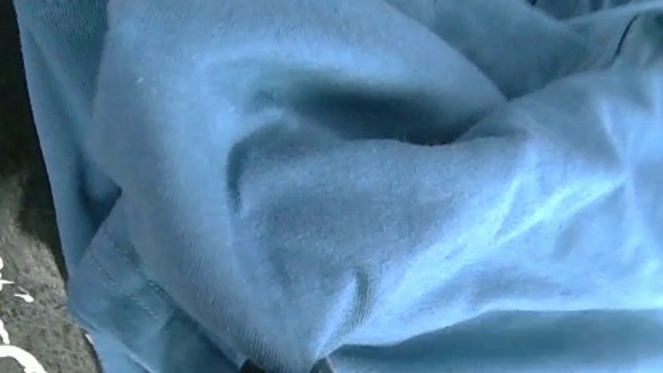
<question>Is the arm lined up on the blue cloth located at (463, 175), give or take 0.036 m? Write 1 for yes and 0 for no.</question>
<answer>0</answer>
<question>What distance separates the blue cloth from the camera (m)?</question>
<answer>0.134 m.</answer>
